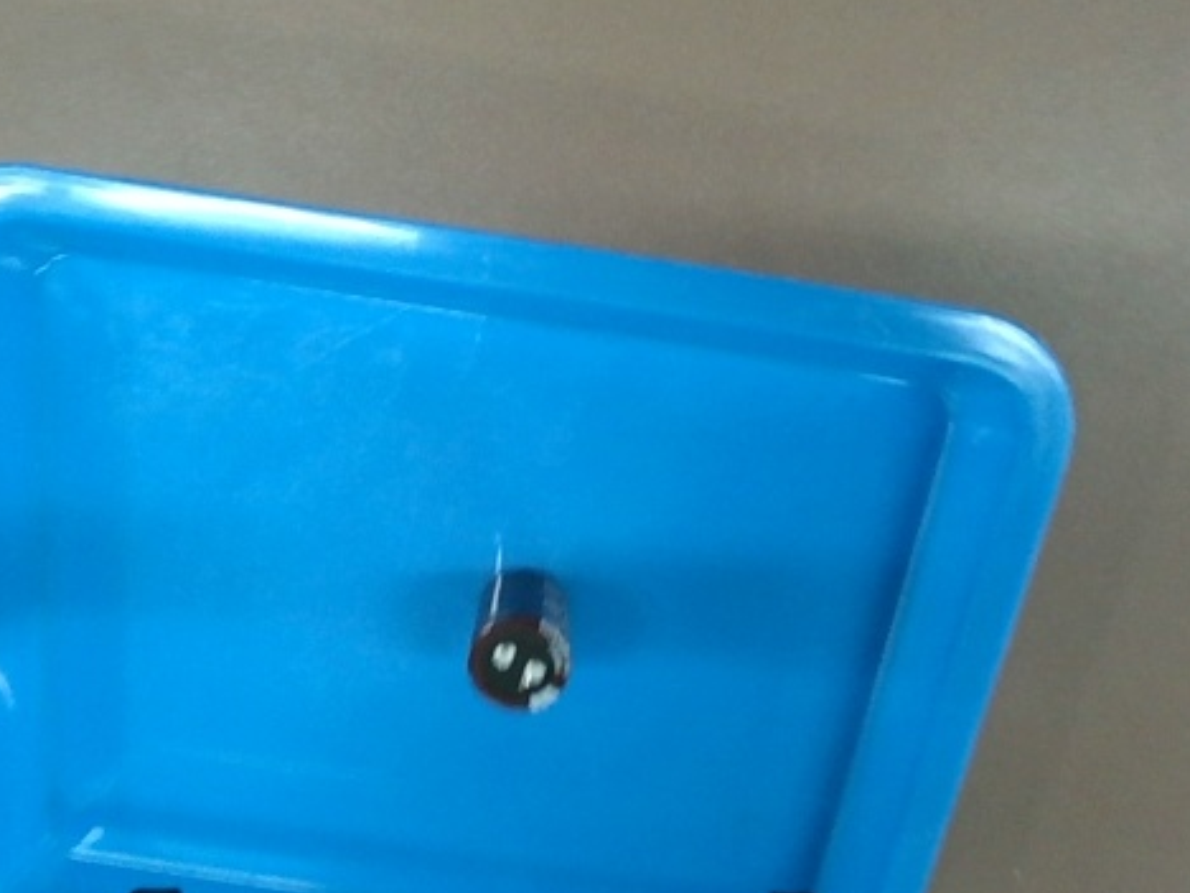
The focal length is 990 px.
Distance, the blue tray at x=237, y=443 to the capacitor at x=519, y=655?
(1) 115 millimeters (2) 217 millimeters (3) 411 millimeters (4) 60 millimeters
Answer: (1) 115 millimeters
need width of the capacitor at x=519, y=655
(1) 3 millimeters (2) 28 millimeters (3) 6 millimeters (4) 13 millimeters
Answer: (2) 28 millimeters
